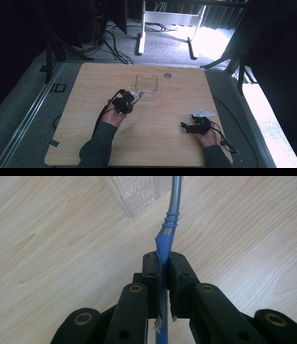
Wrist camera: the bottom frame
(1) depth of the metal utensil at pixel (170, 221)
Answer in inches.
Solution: roughly 3.6 inches
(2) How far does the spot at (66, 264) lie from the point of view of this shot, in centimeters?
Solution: roughly 21.5 centimeters
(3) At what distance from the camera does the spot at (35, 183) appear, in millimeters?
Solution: roughly 252 millimeters
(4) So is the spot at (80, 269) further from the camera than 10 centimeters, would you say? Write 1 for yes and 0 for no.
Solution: 1
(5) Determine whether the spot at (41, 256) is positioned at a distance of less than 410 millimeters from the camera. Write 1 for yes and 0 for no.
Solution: 1
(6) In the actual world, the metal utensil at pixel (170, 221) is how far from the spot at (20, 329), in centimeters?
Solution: roughly 24.7 centimeters
